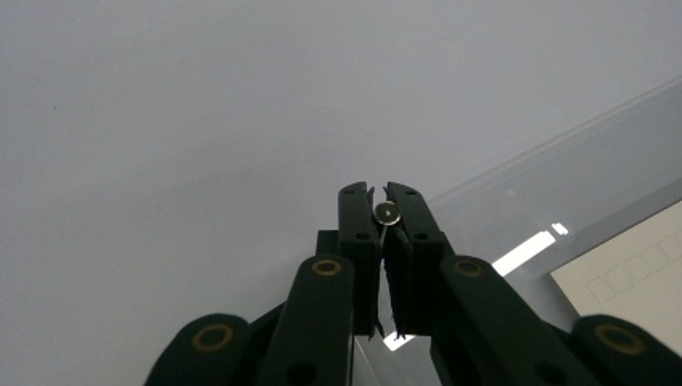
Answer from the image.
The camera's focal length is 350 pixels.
At what distance from the camera does pixel column 660, row 92 appear (metres)? Estimated at 0.188 m.
Find a small metal pin. Give the pixel, then the depth in metres. column 386, row 214, 0.093 m
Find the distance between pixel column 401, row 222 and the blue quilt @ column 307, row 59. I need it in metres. I can't see the blue quilt here.
how far apart pixel column 464, row 160 and pixel column 248, row 209
I need it in metres. Approximately 0.099 m.
